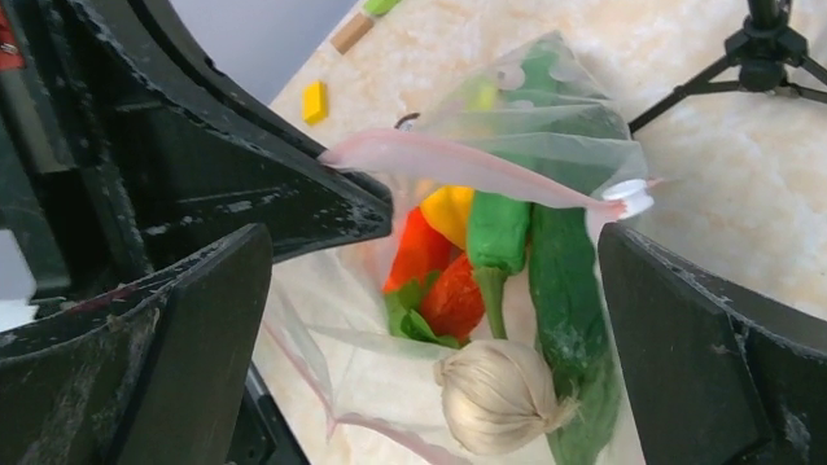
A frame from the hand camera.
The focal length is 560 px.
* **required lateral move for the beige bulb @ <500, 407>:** right
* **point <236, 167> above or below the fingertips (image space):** above
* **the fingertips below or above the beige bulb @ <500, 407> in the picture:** above
